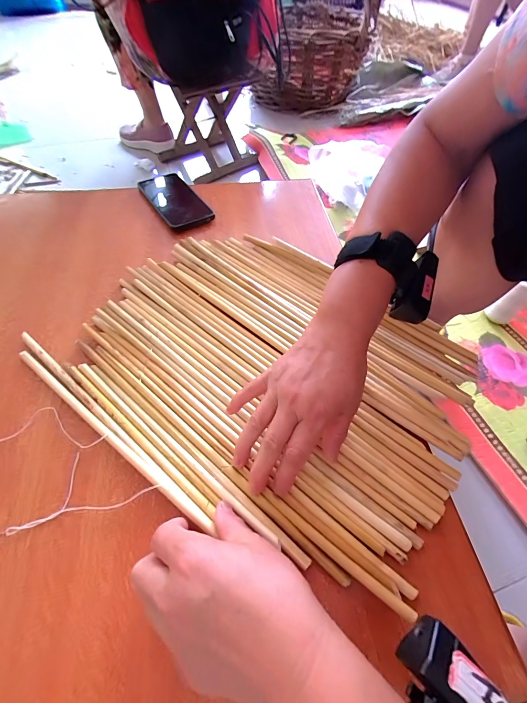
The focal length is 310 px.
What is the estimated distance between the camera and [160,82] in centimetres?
84.0

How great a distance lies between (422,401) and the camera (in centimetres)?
33.0

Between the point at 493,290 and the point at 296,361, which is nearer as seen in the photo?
the point at 296,361

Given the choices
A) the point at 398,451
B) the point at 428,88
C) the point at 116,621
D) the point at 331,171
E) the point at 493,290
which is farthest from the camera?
the point at 428,88

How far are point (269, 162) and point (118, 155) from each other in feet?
1.781

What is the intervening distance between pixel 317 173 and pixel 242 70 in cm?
31.6

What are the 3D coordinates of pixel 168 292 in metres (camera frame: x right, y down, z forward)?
(-0.126, -0.077, 0.406)

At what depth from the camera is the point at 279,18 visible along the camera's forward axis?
2.765 ft

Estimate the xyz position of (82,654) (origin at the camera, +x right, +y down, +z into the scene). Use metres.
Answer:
(-0.131, 0.220, 0.224)

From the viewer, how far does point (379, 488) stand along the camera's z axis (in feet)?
0.920

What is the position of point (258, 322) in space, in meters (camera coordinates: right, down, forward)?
(-0.006, -0.036, 0.381)

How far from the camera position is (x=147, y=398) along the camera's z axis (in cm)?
32.4

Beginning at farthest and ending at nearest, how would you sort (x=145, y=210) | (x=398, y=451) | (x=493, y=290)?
(x=145, y=210) > (x=493, y=290) > (x=398, y=451)

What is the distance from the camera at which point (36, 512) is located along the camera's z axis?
0.270m

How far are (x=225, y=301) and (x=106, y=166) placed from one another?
98.0cm

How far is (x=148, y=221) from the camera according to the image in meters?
0.508

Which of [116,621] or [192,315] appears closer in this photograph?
[116,621]

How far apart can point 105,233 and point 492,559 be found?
78.3 centimetres

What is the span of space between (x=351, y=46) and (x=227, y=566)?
161.5 cm

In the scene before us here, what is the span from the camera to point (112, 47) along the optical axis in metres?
0.933

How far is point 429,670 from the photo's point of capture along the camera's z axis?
0.158 meters

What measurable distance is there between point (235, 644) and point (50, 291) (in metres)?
0.447

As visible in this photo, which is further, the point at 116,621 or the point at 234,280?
the point at 234,280
